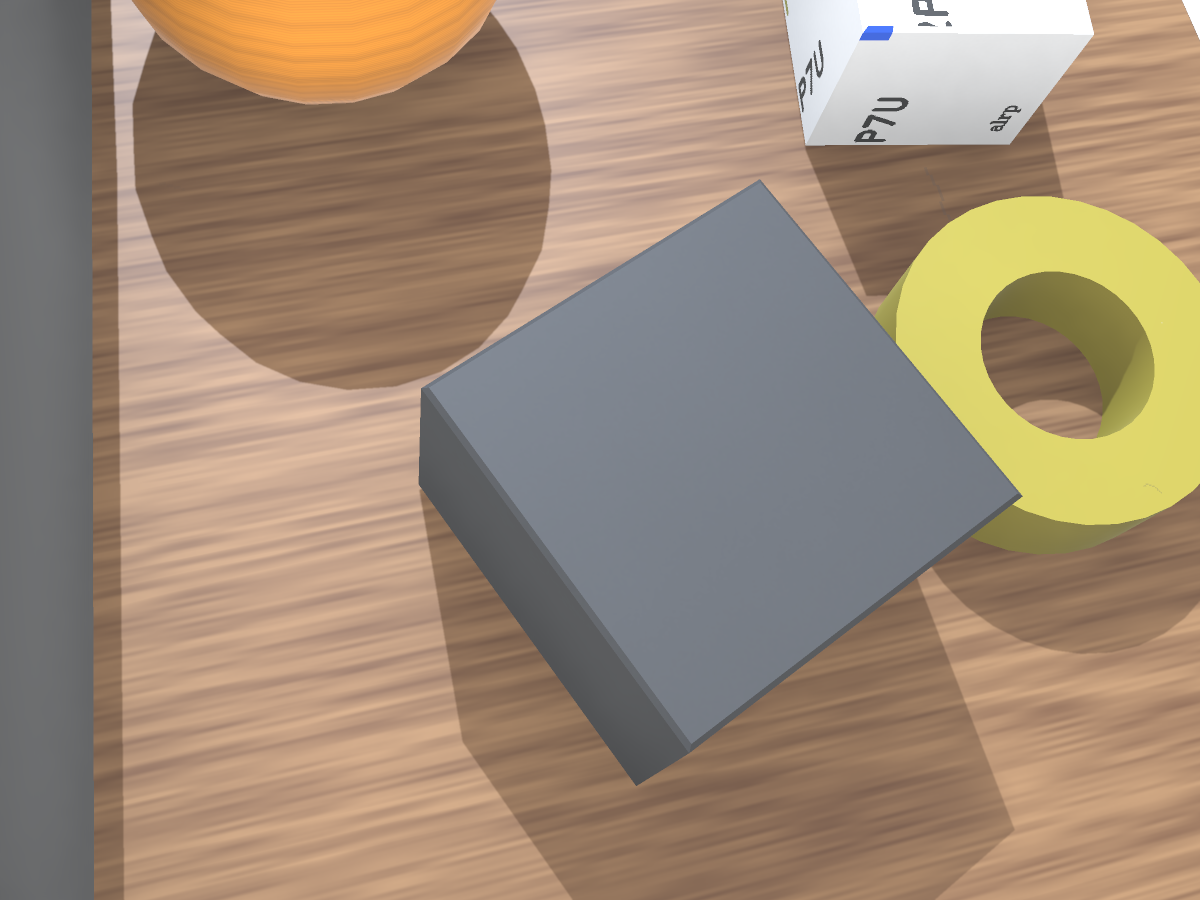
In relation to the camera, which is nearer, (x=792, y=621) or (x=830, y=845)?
(x=792, y=621)

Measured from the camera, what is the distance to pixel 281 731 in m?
0.216

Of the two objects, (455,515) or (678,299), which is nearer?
(678,299)

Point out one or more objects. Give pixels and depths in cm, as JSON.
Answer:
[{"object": "box", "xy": [699, 475], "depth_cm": 19.1}]

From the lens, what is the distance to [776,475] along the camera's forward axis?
193mm

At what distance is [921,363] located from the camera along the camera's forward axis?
0.232 m

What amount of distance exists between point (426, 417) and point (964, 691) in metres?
0.106

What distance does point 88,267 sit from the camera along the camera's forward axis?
23.5 centimetres

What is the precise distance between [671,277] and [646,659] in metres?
0.057

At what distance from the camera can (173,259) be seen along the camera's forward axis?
0.789 ft

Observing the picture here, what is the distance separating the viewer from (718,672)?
0.182 meters

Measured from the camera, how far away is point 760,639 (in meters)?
0.184

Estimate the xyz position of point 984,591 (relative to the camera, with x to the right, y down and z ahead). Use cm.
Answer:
(6.8, 2.5, 24.0)

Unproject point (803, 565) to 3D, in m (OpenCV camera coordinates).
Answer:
(0.028, 0.016, 0.189)

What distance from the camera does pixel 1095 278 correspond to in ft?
0.796

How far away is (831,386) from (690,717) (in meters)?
0.053

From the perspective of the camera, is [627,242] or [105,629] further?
[627,242]

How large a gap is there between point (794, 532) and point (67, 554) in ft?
0.356
